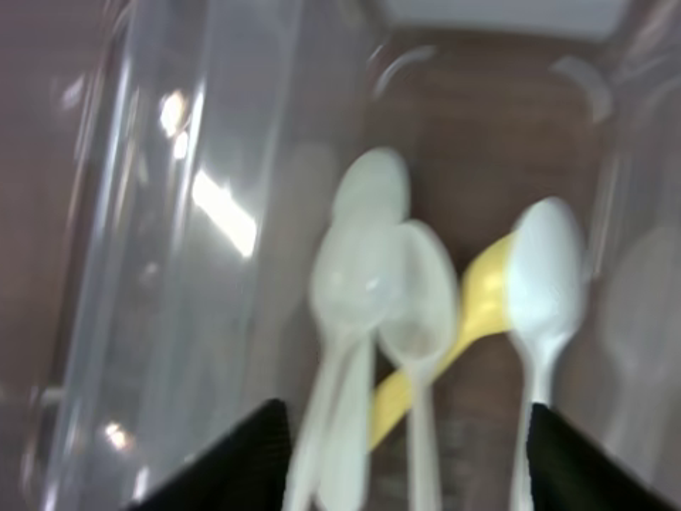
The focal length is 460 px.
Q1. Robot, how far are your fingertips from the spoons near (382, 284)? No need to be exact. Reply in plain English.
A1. Straight-line range from the fingertips to the spoons near (382, 284): 10 cm.

